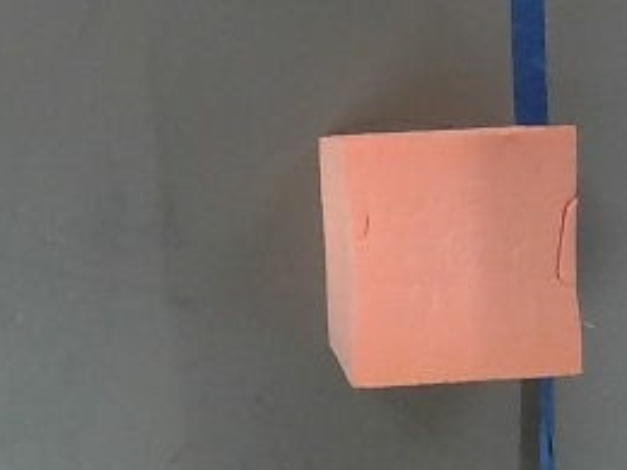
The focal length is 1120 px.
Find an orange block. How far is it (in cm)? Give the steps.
Pixel: (452, 225)
Endpoints: (447, 130), (458, 378)
Size in pixels = sqrt((458 - 447)^2 + (378 - 130)^2) = 248 px
Actual size: about 6.1 cm
Distance from the camera = focal length * actual size / size in pixels = 1120 * 6.1 / 248 = 27.5 cm
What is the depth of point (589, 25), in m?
0.325
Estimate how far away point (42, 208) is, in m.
0.324
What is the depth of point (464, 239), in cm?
27.5
